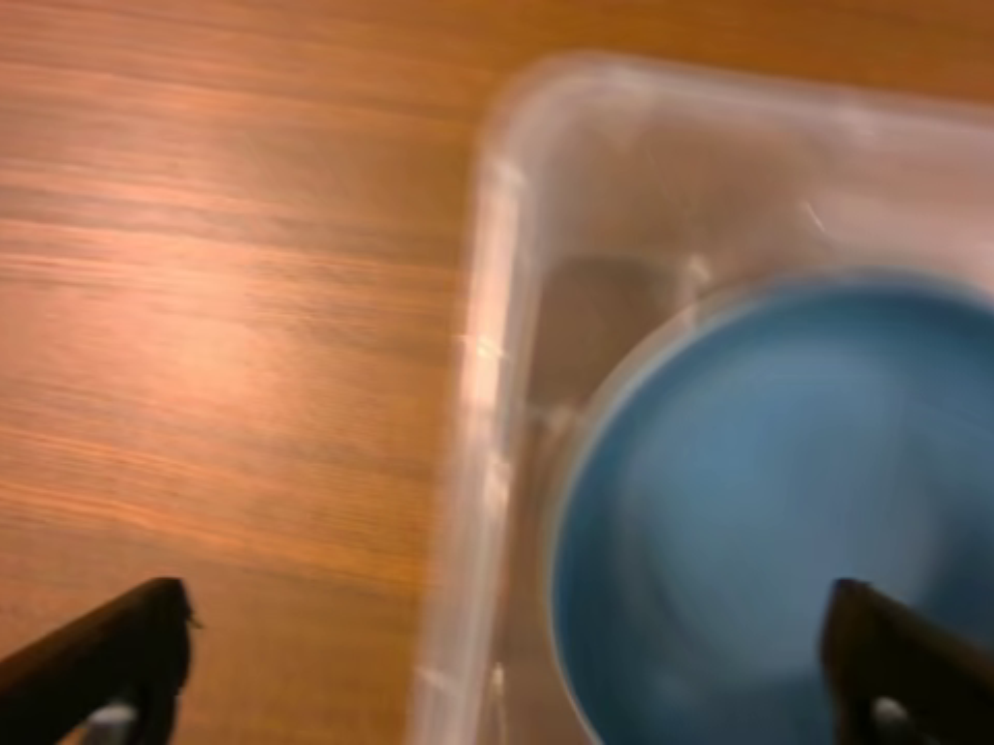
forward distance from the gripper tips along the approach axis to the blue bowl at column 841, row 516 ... 6 inches
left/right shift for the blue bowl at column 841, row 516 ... 5 inches to the right
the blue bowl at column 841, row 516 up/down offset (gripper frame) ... 4 inches down
